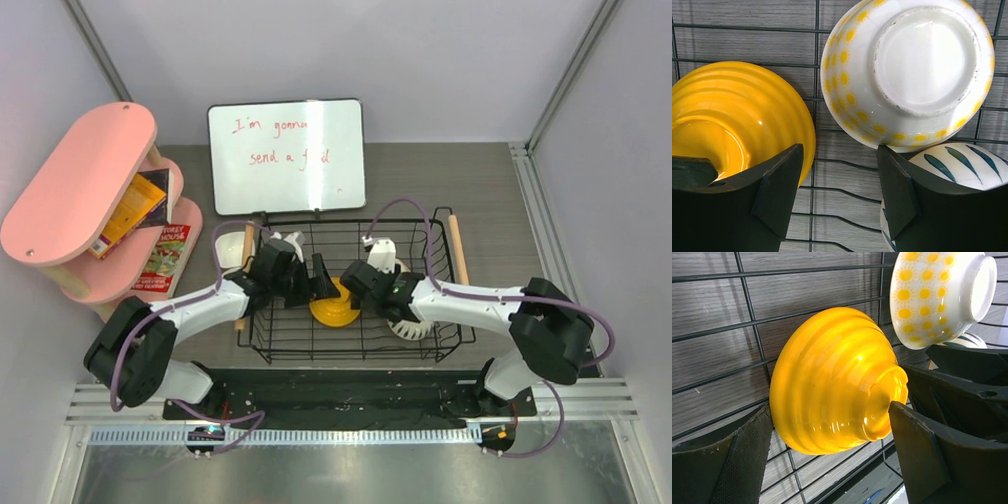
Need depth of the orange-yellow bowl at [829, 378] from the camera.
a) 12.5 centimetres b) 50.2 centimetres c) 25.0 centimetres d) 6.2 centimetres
a
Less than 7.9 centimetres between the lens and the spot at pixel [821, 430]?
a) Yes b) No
b
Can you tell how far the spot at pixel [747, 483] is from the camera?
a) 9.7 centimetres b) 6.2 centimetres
a
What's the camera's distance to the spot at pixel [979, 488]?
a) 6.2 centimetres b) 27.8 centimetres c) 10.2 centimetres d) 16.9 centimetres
a
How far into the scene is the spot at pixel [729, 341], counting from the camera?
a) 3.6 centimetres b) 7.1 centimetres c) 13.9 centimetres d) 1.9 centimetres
c
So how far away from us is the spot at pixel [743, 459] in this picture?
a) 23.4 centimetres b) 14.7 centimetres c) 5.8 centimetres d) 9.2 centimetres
d
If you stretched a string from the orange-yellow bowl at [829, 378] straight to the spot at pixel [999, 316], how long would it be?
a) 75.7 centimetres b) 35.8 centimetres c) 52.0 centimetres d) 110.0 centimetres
c
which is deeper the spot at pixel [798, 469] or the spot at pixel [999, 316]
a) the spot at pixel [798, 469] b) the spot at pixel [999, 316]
b
